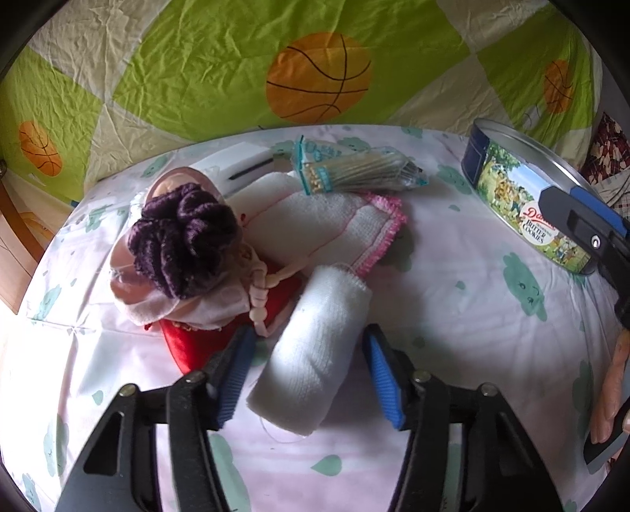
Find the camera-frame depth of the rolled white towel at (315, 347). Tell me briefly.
Estimated at 9.5 cm.
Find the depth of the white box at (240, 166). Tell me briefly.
Estimated at 21.4 cm.
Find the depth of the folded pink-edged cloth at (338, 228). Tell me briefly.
Estimated at 15.2 cm.
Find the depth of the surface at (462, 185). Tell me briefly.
Estimated at 22.4 cm.
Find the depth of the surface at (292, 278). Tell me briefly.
Estimated at 13.8 cm.
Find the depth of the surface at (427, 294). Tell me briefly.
Estimated at 13.9 cm.
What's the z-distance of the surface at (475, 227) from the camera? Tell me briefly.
Roughly 17.8 cm.
